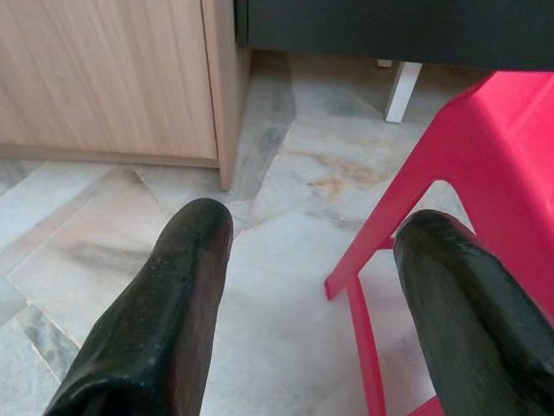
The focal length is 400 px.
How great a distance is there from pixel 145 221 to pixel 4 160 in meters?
0.345

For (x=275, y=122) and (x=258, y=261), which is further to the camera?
(x=275, y=122)

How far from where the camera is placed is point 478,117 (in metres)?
0.293

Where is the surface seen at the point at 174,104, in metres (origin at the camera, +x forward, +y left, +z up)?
(0.628, 0.162, 0.163)

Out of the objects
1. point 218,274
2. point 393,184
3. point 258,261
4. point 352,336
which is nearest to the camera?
point 218,274

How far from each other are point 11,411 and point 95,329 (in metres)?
0.645

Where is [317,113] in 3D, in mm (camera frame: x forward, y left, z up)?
(963, -99, 230)

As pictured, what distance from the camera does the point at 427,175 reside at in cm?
35.9

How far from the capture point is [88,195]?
771 mm

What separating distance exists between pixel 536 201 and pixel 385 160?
0.647 meters

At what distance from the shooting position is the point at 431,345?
84mm

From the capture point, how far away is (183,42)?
54.2cm

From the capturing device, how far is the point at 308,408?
1.830 feet

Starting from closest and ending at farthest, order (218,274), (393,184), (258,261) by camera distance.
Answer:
(218,274)
(393,184)
(258,261)

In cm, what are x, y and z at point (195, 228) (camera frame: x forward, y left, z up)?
(8.5, 1.7, -0.5)

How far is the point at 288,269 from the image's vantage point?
0.692 m

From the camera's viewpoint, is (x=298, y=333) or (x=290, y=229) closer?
(x=298, y=333)

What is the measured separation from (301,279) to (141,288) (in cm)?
62.9

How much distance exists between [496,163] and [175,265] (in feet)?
0.865

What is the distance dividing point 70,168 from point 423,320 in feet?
2.823

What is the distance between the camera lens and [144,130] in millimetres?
679

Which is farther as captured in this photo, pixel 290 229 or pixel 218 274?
pixel 290 229

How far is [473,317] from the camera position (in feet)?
0.211
